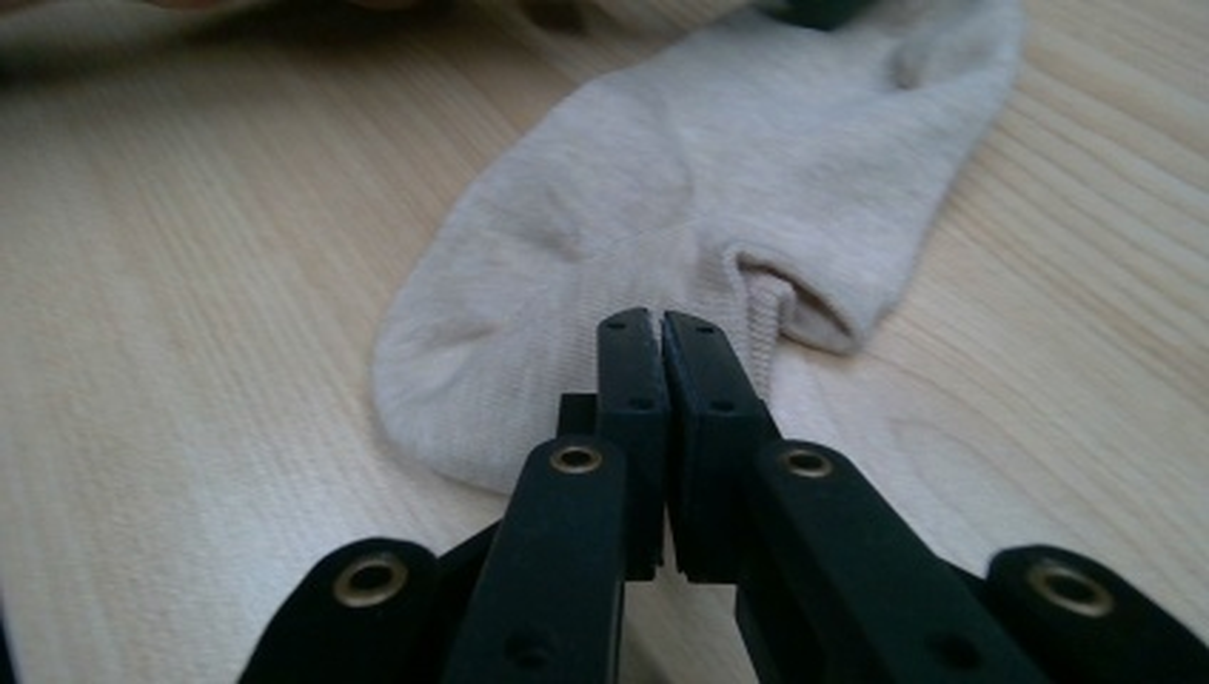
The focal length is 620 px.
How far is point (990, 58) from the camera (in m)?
0.141
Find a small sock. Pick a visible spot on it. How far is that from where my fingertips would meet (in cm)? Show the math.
Where the fingertips would meet: at (652, 377), depth ≈ 11.2 cm
Small sock: at (719, 192), depth ≈ 12.5 cm
Ahead = object depth − fingertip depth = 12.5 − 11.2 = 1.3 cm
Right of the fingertips ≈ 1.5 cm
Down from the fingertips ≈ -3.7 cm
Straight-line distance = √(ahead² + right² + down²) = √(1.3² + 1.5² + (-3.7)²) = 4.2 cm
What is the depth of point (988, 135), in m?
0.151
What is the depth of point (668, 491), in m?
0.079
